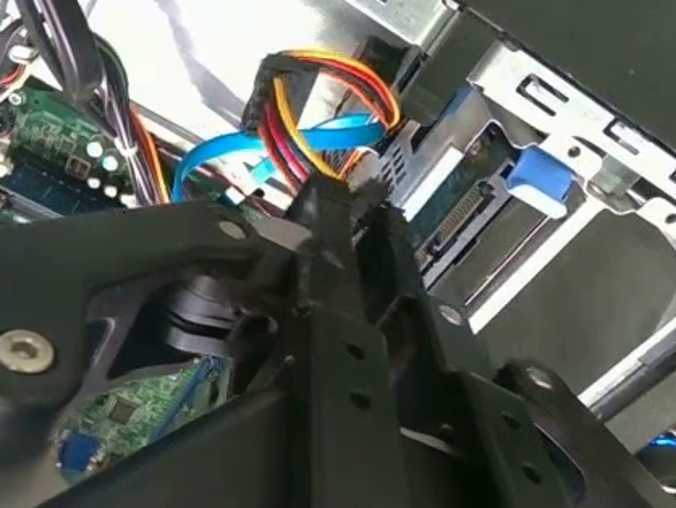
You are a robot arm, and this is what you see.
point x=452, y=80 compared to point x=346, y=382, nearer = point x=346, y=382
point x=143, y=101 ↔ point x=319, y=350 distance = 27cm
depth reading for point x=594, y=55 = 14cm
